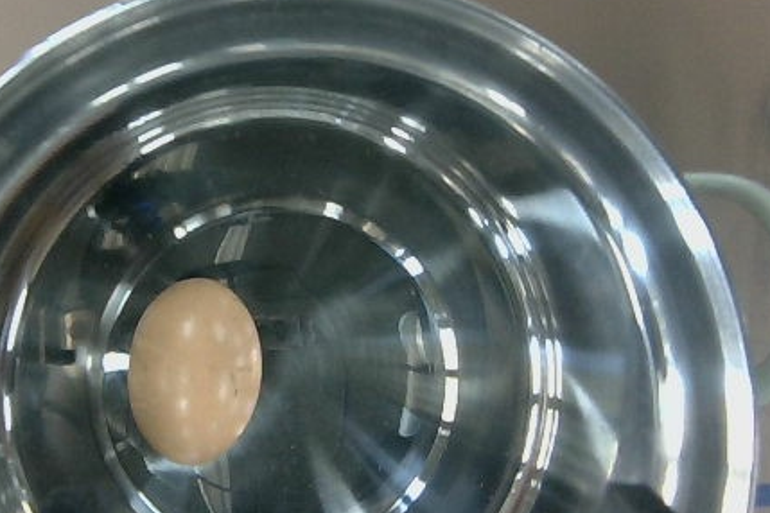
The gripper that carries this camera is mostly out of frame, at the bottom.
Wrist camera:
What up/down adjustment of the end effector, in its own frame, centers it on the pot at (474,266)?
up: 0.9 inches

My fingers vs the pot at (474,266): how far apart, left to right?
right: 2.2 inches

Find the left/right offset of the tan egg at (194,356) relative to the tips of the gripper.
left: 1.6 inches

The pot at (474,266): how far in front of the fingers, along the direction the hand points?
5.3 inches

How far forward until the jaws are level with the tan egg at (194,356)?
4.7 inches

